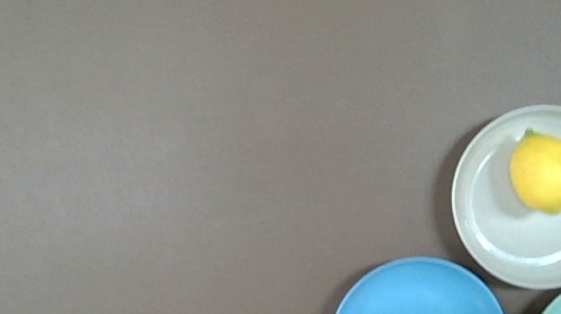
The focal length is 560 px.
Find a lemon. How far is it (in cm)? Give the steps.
Location: (547, 177)
Opposite edges: (533, 208), (557, 138)
Apparent size = sqrt((557 - 533)^2 + (208 - 138)^2) = 74 px
Actual size: about 7.7 cm
Distance = focal length * actual size / apparent size = 560 * 7.7 / 74 = 58.3 cm
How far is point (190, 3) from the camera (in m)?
0.625
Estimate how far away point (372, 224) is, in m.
0.632
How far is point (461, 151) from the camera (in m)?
0.626
